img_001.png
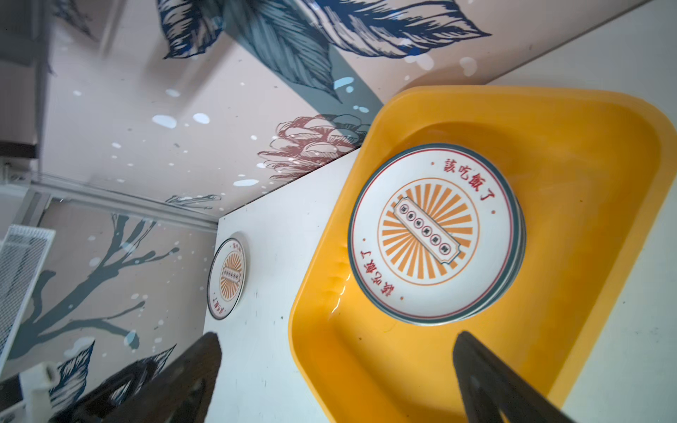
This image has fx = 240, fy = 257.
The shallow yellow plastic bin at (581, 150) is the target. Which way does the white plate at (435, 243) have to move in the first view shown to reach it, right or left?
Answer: right
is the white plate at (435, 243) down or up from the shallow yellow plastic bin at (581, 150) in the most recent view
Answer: down
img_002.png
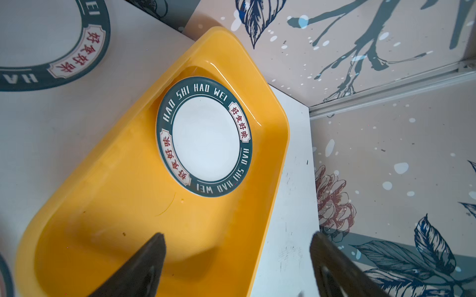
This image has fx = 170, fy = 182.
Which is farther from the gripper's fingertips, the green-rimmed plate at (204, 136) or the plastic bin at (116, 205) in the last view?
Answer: the green-rimmed plate
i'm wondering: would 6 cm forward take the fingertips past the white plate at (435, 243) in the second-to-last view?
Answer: no
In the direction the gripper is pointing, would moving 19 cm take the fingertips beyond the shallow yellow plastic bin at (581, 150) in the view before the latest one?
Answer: yes
